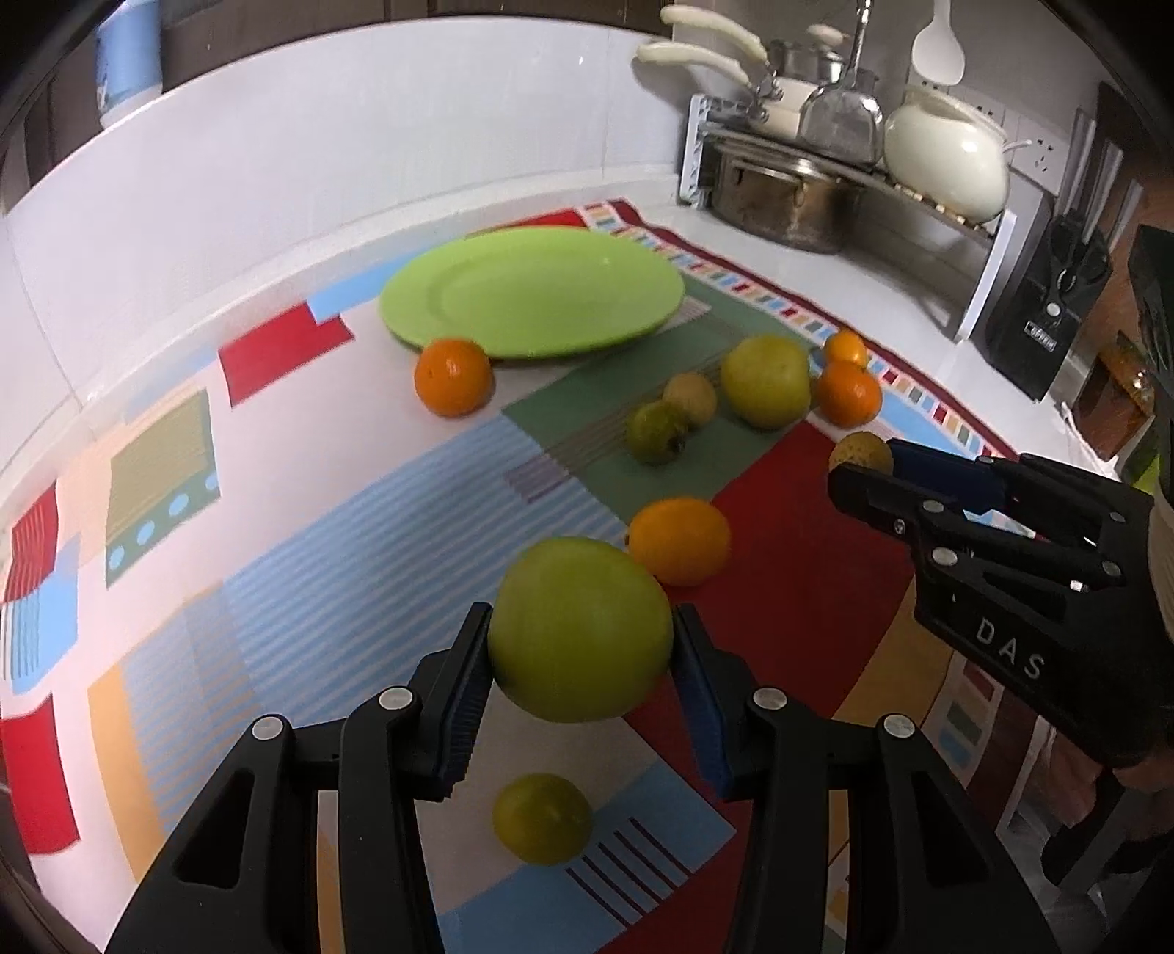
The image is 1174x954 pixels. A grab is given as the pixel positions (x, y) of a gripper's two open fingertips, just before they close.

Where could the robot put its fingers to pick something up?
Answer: [[486, 762], [608, 869]]

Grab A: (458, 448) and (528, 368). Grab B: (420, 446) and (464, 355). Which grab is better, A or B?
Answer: B

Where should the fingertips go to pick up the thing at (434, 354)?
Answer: [[390, 397], [531, 393]]

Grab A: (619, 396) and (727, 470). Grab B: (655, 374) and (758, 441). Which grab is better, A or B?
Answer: A

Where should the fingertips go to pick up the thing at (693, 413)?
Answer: [[632, 407], [712, 454]]

